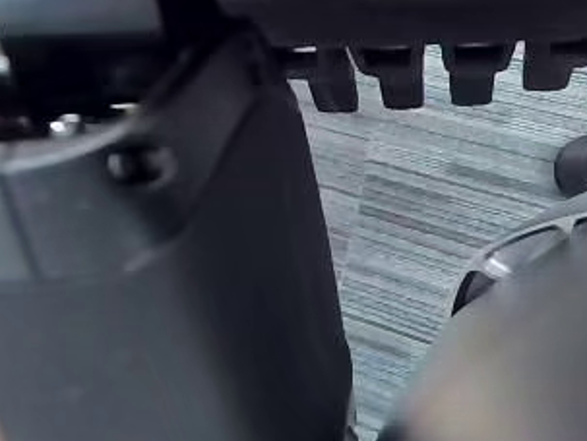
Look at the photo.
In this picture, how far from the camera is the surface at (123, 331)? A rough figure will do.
~6 centimeters
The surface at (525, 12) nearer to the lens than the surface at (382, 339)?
yes
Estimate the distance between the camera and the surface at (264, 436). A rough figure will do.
~6 centimeters
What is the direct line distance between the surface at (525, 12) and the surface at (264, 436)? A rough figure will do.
~5 centimeters
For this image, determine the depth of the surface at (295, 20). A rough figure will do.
~6 centimeters
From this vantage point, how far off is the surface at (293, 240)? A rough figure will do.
~7 centimeters
